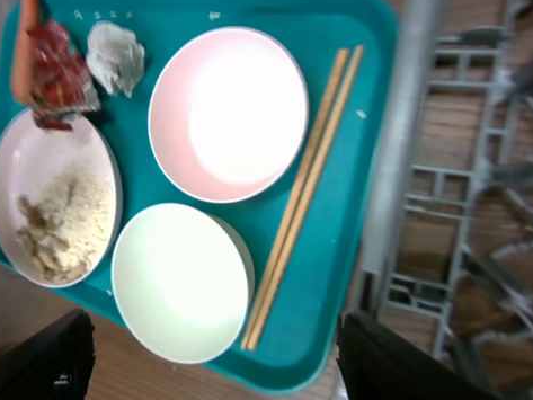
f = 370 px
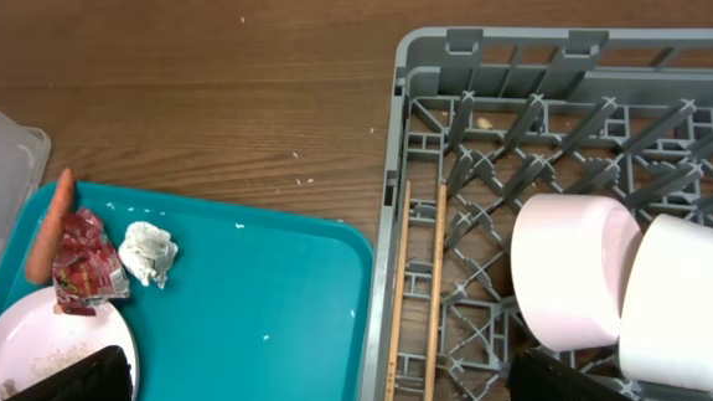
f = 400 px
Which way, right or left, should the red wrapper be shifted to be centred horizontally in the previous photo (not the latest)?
Right.
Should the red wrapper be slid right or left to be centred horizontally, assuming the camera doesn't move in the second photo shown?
Right.
